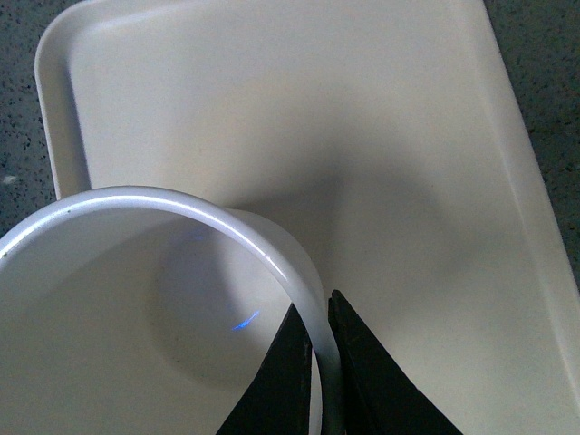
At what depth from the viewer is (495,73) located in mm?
175

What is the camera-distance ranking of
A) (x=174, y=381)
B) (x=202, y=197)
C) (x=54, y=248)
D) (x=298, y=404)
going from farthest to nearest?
(x=202, y=197) > (x=174, y=381) > (x=54, y=248) > (x=298, y=404)

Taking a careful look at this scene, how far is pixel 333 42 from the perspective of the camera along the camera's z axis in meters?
0.181

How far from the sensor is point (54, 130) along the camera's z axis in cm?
17.3

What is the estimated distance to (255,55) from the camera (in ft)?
0.594

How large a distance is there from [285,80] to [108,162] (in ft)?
0.315

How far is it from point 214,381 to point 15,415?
7.8 cm

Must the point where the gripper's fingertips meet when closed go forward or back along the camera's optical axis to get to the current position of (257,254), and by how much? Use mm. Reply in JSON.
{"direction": "back", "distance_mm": 25}

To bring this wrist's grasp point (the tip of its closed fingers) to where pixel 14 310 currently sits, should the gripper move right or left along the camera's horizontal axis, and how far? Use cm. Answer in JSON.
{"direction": "left", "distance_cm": 7.7}

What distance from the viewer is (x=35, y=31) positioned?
0.614 feet

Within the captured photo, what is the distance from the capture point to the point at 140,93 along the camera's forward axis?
179mm

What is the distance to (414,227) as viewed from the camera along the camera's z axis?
171 millimetres

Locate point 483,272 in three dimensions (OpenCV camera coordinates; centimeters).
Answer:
(9.1, 2.4, 16.9)

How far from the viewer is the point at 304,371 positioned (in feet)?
0.226

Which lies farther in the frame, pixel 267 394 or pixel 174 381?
pixel 174 381

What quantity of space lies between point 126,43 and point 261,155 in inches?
3.58

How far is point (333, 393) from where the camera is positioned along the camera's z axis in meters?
0.074

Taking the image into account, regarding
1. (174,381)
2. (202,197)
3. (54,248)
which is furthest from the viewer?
(202,197)

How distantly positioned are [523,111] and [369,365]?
0.549 ft

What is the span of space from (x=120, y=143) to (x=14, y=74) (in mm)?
68

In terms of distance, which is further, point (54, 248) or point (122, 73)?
point (122, 73)

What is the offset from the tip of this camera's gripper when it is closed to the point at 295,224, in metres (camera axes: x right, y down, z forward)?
(-0.005, -0.021, 0.071)

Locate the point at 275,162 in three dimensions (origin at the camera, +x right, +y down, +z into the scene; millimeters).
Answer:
(-7, -29, 175)

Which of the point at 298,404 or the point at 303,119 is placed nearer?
the point at 298,404

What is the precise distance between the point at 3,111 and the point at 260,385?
19.9cm

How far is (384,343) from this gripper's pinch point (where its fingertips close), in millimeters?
81

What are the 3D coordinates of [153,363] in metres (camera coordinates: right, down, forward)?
(-0.057, 0.059, 0.150)
